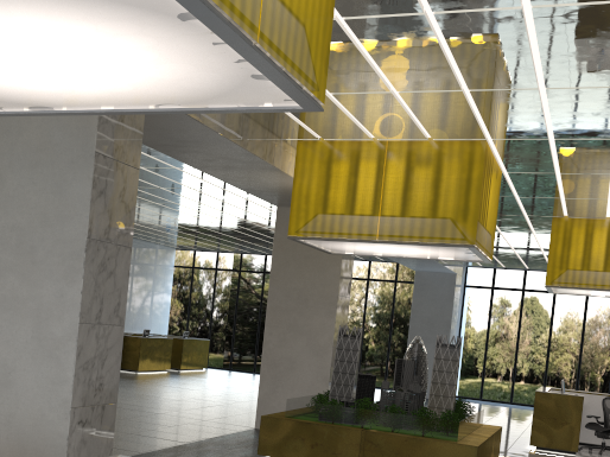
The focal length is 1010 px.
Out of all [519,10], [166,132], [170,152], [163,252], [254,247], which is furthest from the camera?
[163,252]

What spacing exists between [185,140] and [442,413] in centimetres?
745

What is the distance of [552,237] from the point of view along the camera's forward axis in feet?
95.4

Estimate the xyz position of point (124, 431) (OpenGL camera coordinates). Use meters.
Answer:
(-3.60, -4.21, -21.06)

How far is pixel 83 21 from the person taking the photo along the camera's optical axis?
5.71 m

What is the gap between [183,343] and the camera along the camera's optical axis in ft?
152

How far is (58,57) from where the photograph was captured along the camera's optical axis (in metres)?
6.52

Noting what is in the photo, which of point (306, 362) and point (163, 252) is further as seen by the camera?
point (163, 252)

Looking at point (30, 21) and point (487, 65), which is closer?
point (30, 21)

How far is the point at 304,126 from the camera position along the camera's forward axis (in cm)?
1826

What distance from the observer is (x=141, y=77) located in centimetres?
704

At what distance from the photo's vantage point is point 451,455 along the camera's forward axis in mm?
18642

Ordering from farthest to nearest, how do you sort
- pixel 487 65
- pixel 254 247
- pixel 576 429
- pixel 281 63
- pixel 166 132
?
pixel 254 247, pixel 576 429, pixel 166 132, pixel 487 65, pixel 281 63

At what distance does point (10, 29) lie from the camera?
5872 millimetres

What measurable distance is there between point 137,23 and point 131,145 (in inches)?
283

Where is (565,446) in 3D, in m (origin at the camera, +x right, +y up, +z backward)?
(6.18, -5.51, -28.22)

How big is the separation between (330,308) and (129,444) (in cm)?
735

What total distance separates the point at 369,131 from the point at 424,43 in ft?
18.1

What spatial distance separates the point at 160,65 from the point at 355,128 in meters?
11.6

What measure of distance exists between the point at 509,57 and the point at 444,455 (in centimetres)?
784

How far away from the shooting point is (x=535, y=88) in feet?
49.3

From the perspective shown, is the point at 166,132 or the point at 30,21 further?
the point at 166,132

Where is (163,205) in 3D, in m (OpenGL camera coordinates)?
(-4.25, 0.77, -32.24)
